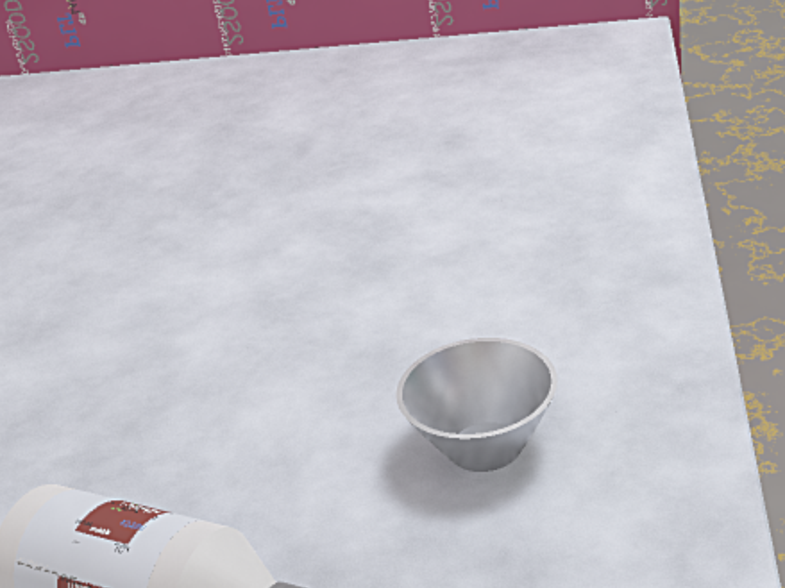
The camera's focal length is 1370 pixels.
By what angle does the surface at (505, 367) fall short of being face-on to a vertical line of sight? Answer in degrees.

63

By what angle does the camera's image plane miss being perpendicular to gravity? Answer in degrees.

57

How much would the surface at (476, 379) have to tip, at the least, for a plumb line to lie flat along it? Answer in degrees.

28

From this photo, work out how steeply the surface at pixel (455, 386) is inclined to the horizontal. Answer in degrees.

62

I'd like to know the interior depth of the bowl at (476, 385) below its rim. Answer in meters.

0.043

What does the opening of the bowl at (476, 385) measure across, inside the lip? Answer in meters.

0.084

